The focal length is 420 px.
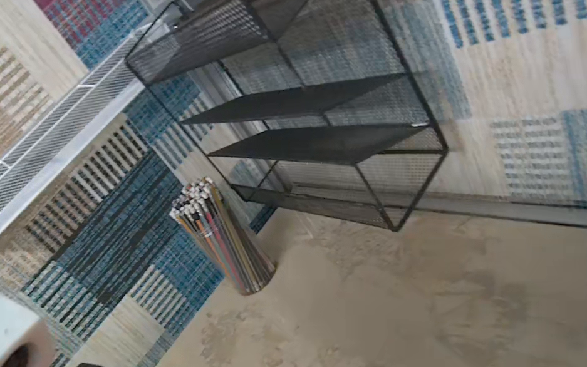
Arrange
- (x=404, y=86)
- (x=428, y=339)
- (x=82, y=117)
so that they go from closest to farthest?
(x=428, y=339) → (x=404, y=86) → (x=82, y=117)

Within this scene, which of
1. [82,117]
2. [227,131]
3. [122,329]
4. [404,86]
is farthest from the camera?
[227,131]

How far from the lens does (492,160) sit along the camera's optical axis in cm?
57.9

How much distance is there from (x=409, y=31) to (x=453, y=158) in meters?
0.17

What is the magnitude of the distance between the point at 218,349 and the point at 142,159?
342 mm

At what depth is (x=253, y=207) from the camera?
0.83 meters

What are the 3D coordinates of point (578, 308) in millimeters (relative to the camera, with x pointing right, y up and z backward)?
(262, -113, -438)

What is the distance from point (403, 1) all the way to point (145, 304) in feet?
1.98

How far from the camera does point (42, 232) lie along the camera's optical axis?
2.074 feet

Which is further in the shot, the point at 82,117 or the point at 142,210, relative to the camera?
the point at 142,210

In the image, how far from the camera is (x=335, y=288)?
0.61 meters

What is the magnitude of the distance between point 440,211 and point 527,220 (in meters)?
0.11

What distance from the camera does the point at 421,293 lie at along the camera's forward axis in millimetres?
534

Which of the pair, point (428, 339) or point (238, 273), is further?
point (238, 273)

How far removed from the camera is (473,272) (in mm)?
523

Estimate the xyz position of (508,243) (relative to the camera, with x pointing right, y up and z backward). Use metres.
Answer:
(0.240, -0.069, -0.531)

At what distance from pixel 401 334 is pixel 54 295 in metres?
0.55

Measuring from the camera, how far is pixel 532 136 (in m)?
0.53

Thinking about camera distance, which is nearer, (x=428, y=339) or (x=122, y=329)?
(x=428, y=339)

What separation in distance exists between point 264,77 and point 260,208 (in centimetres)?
23.8

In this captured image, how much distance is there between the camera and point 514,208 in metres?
0.57

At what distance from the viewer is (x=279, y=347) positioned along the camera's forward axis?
0.58 m

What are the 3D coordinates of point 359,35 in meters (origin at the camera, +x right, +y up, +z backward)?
(0.073, 0.163, -0.566)
